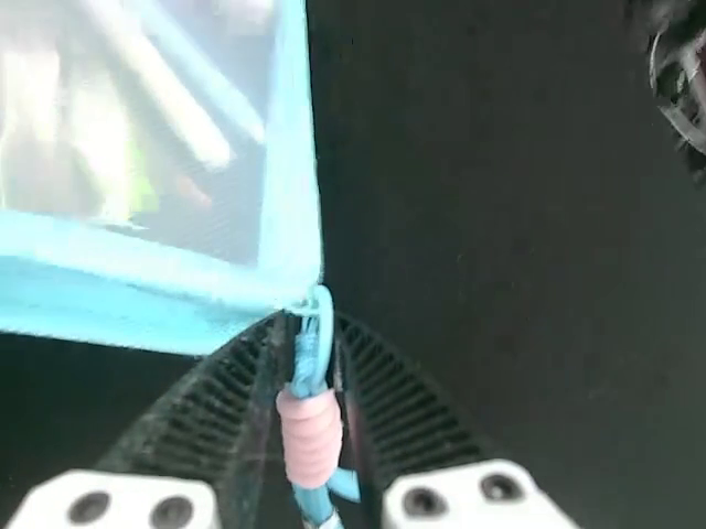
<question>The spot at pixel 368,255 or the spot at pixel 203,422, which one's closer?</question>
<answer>spot at pixel 203,422</answer>
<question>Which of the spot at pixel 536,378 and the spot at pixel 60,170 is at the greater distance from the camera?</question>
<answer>spot at pixel 536,378</answer>
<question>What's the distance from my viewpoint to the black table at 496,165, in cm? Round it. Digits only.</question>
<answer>31</answer>
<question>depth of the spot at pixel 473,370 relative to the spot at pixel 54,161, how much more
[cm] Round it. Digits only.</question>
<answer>8</answer>
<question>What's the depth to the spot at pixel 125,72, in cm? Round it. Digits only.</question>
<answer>24</answer>
